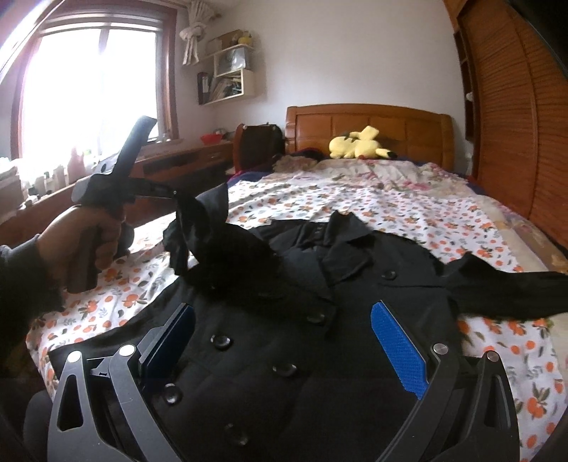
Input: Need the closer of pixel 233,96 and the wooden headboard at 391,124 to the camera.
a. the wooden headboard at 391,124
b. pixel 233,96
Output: a
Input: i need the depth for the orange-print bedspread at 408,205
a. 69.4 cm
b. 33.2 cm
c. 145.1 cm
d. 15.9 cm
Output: a
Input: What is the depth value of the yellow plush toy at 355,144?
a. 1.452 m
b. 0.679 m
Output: a
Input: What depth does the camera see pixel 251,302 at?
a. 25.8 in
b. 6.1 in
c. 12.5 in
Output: c
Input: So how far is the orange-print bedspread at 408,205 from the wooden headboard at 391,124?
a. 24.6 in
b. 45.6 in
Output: b
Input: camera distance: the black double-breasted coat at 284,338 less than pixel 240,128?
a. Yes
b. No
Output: a
